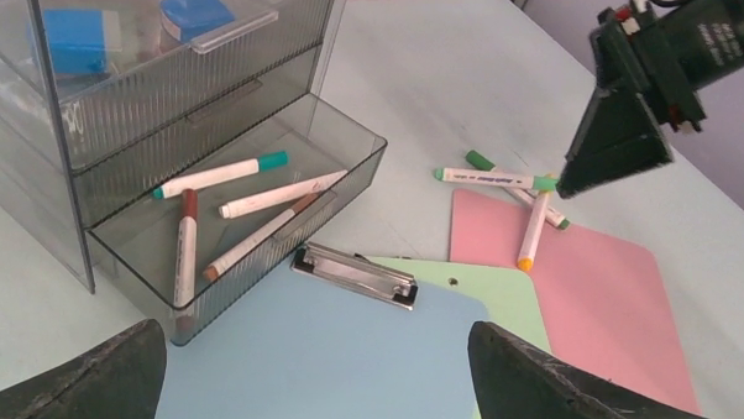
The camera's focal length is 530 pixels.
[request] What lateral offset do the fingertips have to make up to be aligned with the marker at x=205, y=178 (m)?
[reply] Left: 0.089 meters.
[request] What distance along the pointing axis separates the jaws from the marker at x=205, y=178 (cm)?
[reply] 25.1 centimeters.
